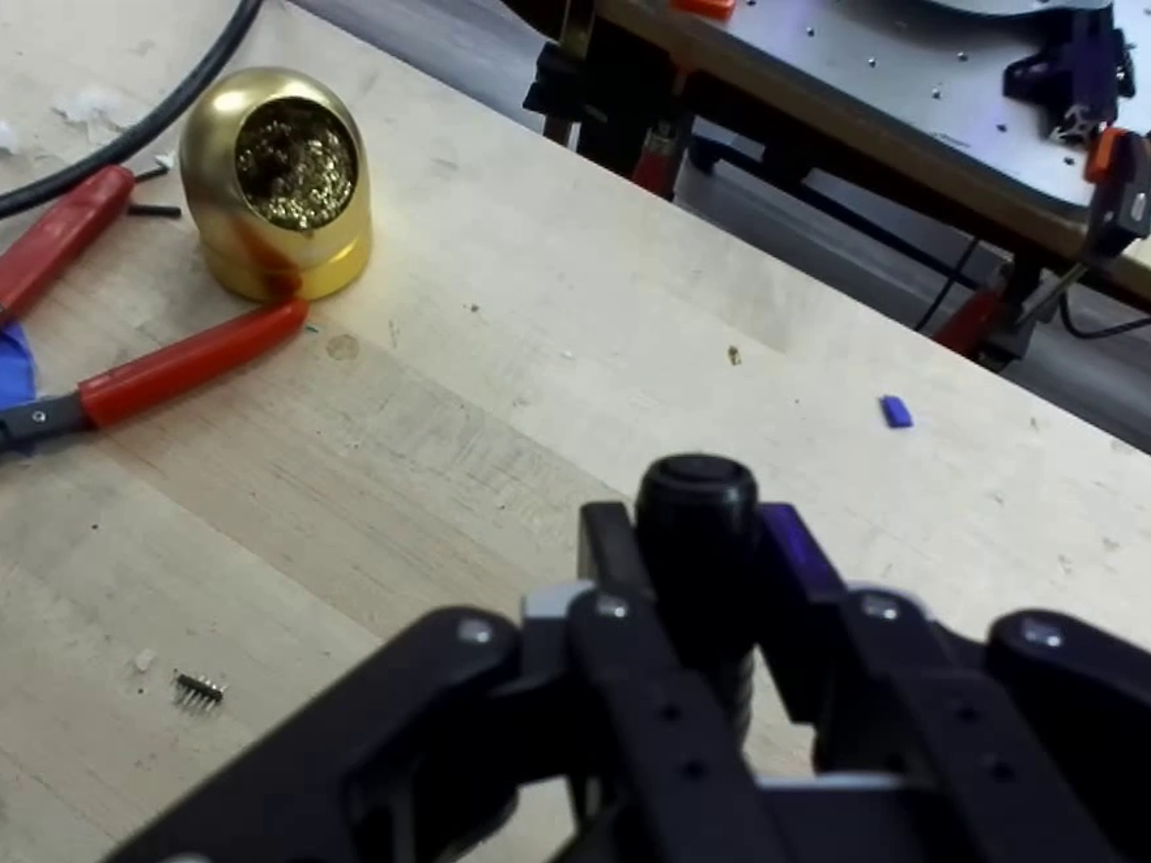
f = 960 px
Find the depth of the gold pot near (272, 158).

Roughly 33.0 centimetres

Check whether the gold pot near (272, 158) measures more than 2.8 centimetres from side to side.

Yes

